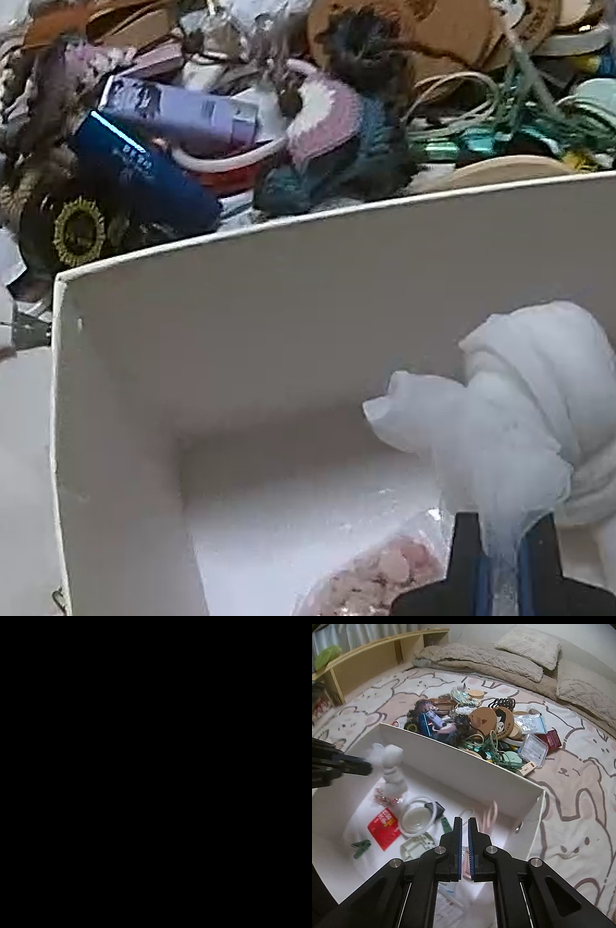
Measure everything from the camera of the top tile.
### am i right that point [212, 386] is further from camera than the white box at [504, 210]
Yes

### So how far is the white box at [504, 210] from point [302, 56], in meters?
~0.226 m

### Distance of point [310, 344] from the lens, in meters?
It's about 0.207 m away.

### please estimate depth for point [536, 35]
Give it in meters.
Somewhere near 0.325 m.

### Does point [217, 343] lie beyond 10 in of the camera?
No

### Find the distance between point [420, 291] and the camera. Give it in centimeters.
Its depth is about 19.3 cm.

